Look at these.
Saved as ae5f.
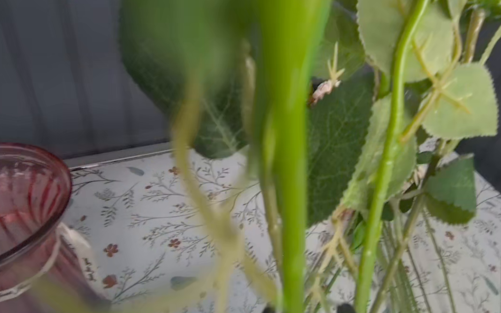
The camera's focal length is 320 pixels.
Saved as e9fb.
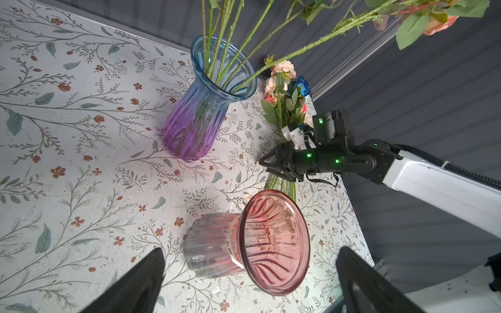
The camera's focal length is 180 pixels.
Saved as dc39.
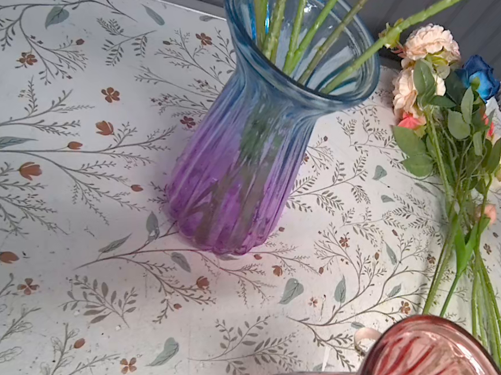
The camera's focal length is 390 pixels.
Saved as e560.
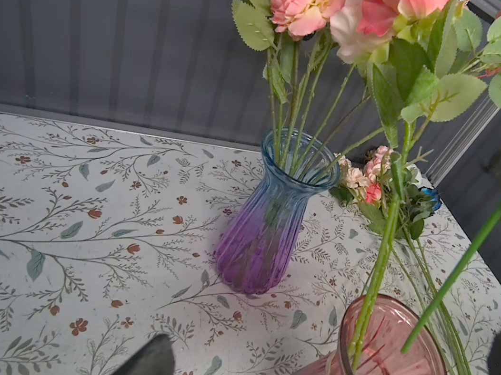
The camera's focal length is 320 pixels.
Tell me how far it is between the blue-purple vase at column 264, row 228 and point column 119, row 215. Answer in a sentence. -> The blue-purple vase at column 264, row 228 and point column 119, row 215 sit about 234 millimetres from each other.
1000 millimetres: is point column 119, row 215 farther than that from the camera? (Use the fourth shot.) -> no
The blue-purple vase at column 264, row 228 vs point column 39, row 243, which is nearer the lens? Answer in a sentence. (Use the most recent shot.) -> Looking at the blue-purple vase at column 264, row 228 and point column 39, row 243, the camera sits closer to the blue-purple vase at column 264, row 228.
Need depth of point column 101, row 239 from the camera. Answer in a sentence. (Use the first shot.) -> The range from the camera to point column 101, row 239 is 459 millimetres.
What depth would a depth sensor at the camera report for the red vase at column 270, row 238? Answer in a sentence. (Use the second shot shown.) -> The red vase at column 270, row 238 has a depth from the camera of 241 millimetres.
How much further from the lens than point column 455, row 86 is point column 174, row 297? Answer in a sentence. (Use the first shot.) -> Point column 174, row 297 is more remote from the camera than point column 455, row 86 by 282 millimetres.
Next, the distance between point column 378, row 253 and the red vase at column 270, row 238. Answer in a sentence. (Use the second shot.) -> The segment joining point column 378, row 253 and the red vase at column 270, row 238 has a length of 683 millimetres.
